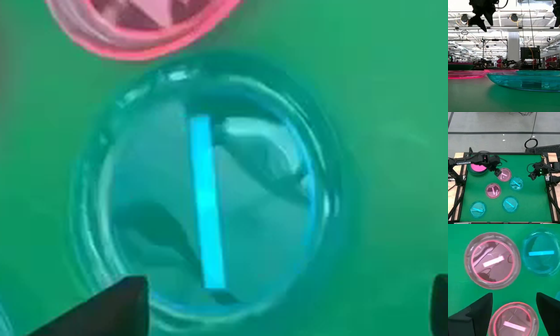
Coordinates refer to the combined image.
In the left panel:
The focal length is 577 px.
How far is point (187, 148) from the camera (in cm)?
31.8
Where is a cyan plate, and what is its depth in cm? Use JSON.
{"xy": [201, 196], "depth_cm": 31.0}
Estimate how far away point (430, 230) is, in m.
0.26
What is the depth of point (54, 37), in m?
0.37
